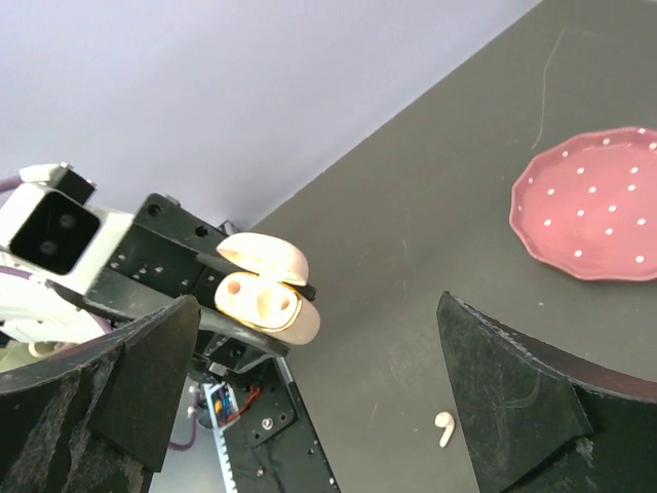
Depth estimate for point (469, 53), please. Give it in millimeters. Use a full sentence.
In camera coordinates, point (469, 53) has a depth of 733 millimeters.
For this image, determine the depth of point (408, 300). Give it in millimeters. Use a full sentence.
The camera sees point (408, 300) at a depth of 496 millimeters.
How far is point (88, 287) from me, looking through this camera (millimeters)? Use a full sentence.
Seen from the camera, point (88, 287) lies at a depth of 221 millimeters.
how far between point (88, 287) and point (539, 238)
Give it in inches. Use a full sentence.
As the crow flies, point (88, 287) to point (539, 238) is 17.1 inches.
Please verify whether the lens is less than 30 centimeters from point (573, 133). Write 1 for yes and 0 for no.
0
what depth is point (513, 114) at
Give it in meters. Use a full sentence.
Measured from the camera, point (513, 114) is 0.570 meters away.
